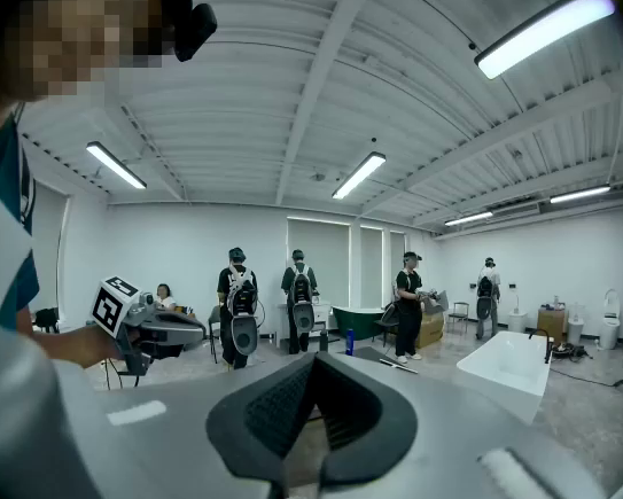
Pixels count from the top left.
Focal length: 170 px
Please tell me the depth of the surface at (x=382, y=283) as seen from the camera. (Unit: feet) Round it.
Answer:
That's 15 feet.
What's the camera's distance to the surface at (x=157, y=216)? (Unit: feet) Round it.
Answer:
10 feet or so.
Work out how far the surface at (x=269, y=147) is from the camera's viewpoint. (Unit: feet) Round it.
Answer:
Looks like 7 feet.
For this image, is the surface at (x=155, y=283) less than 5.9 feet away from the camera? Write 1 for yes and 0 for no.
Answer:
0
distance camera the surface at (x=310, y=112)
(Unit: feet) Round it.
Answer:
Approximately 5 feet.
Compute the depth of the surface at (x=261, y=280) in camera coordinates. (Unit: feet) Round it.
Answer:
Estimated at 11 feet.
depth from camera for the surface at (x=462, y=262)
(Unit: feet) Round it.
Answer:
It's 14 feet away.
